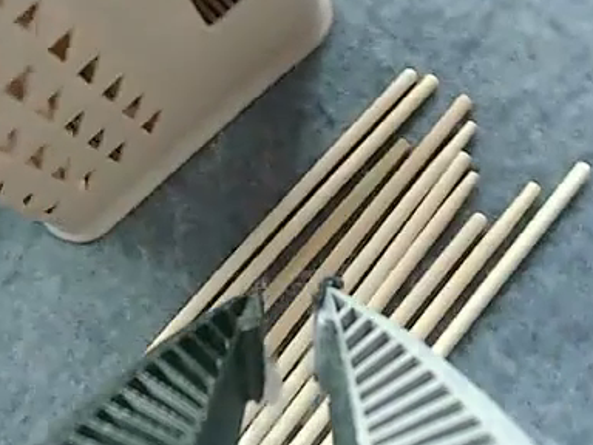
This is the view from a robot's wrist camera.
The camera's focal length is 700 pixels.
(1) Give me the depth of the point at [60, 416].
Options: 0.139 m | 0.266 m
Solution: 0.266 m
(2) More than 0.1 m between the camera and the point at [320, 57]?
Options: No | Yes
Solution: Yes
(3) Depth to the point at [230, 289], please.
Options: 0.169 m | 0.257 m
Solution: 0.257 m
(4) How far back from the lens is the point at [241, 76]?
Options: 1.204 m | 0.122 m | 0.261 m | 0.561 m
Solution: 0.261 m
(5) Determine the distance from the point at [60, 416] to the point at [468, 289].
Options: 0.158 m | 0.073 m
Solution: 0.158 m
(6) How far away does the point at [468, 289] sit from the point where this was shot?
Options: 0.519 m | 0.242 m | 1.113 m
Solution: 0.242 m
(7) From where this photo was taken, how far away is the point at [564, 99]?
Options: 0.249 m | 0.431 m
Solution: 0.249 m
